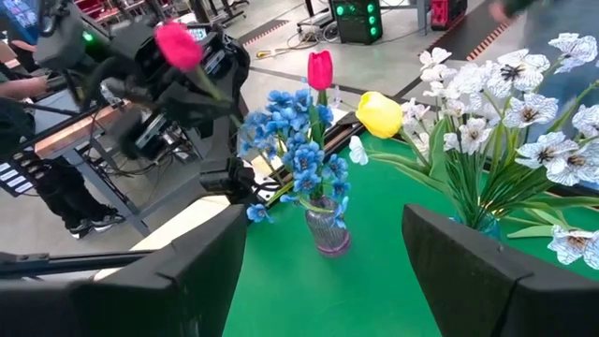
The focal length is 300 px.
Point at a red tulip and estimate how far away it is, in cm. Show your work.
Pixel: (180, 48)
Edge pixels: (164, 54), (192, 38)
Apparent size = sqrt((192 - 164)^2 + (54 - 38)^2) = 32 px
True size: about 3.2 cm
Depth = focal length * true size / apparent size = 300 * 3.2 / 32 = 30.0 cm
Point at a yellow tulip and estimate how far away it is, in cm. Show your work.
Pixel: (379, 113)
Edge pixels: (359, 104), (400, 127)
Apparent size = sqrt((400 - 359)^2 + (127 - 104)^2) = 47 px
True size: about 4.5 cm
Depth = focal length * true size / apparent size = 300 * 4.5 / 47 = 28.7 cm
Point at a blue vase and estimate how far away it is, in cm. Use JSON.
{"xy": [491, 226], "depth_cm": 36.4}
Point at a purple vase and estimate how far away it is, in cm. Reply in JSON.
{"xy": [331, 237], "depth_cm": 49.8}
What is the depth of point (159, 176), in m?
2.202
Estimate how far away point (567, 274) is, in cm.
6.0
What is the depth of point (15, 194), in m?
1.574
